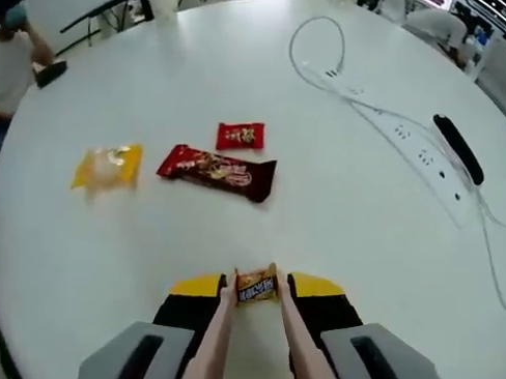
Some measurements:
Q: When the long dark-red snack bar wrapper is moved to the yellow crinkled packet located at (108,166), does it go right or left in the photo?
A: Left.
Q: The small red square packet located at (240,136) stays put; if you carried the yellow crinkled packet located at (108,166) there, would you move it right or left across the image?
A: Right.
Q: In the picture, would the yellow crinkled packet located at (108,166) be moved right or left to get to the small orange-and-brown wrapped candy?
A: Right.
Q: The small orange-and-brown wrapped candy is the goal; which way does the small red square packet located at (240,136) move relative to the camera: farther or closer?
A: Closer.
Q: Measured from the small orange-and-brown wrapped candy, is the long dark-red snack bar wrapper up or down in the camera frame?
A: Up.
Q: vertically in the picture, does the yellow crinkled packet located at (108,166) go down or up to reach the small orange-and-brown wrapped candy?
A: Down.
